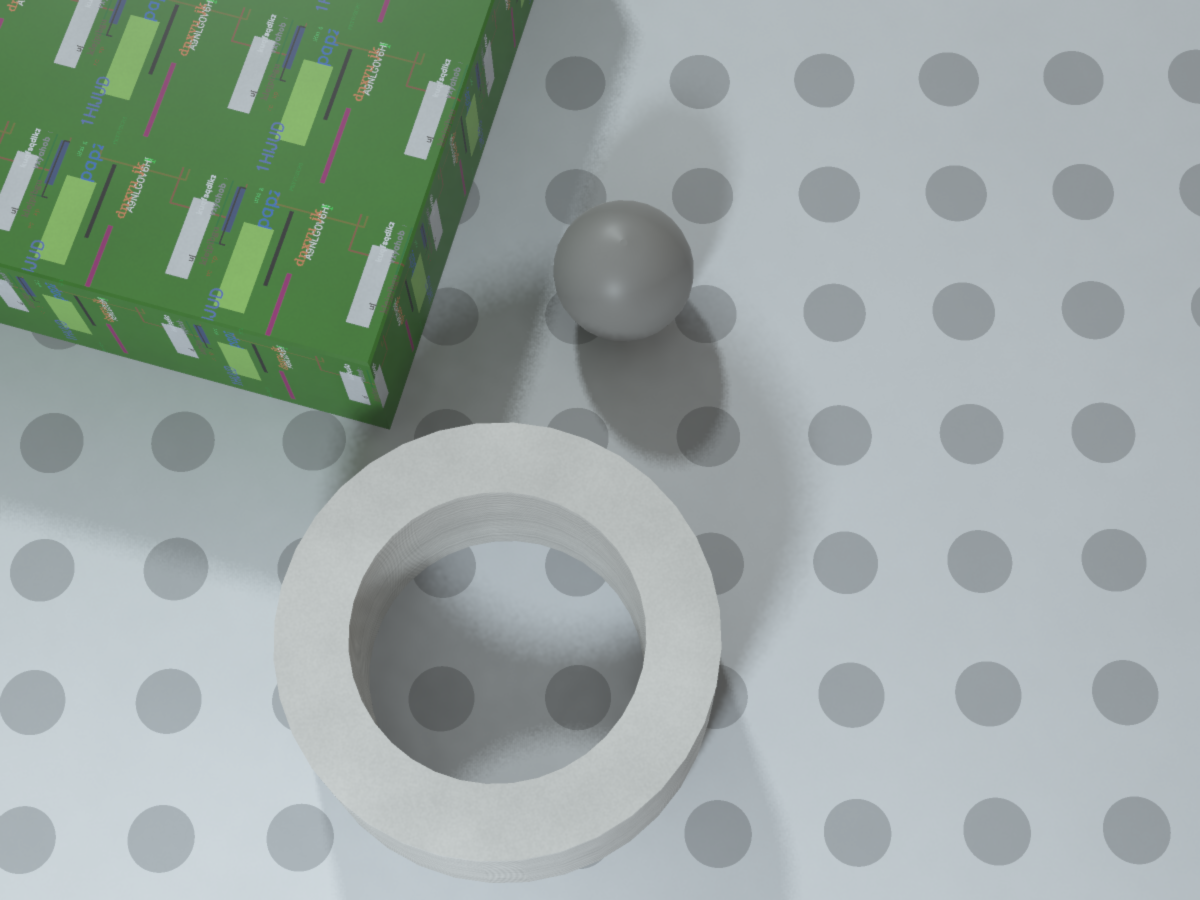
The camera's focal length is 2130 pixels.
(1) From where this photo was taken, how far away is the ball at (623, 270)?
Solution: 583 millimetres
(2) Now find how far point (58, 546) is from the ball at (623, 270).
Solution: 177 millimetres
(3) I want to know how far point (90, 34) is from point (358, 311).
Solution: 113 millimetres
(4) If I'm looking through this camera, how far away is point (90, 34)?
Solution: 589 millimetres
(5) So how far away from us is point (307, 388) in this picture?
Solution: 593 millimetres
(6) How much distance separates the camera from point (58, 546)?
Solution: 600 millimetres
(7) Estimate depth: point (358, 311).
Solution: 563 millimetres
